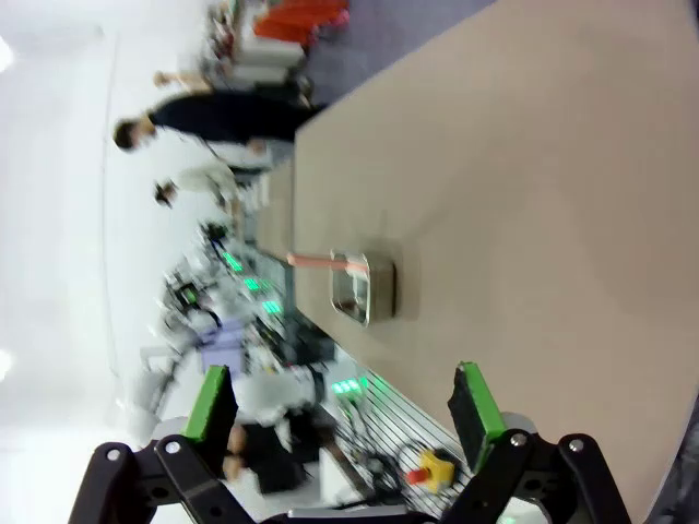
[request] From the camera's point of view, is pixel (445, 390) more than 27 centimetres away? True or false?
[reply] true
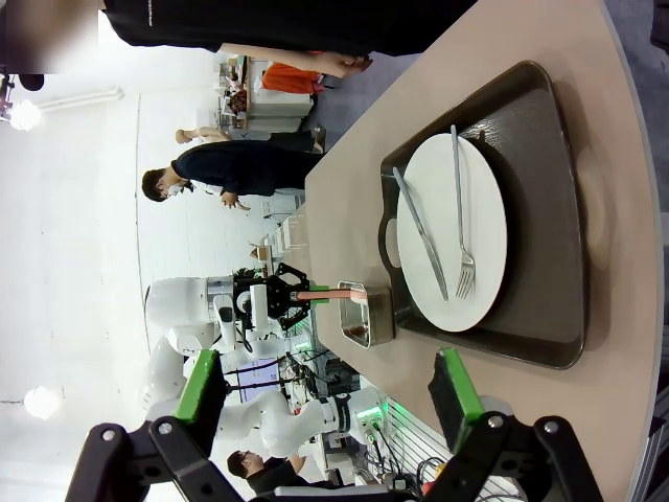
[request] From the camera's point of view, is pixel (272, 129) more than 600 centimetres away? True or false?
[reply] false
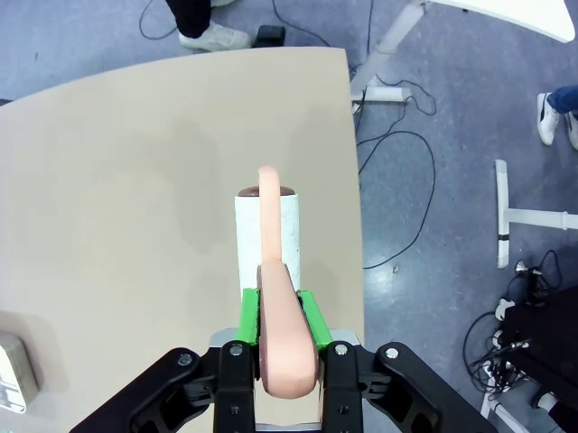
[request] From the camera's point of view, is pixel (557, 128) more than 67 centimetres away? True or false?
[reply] true
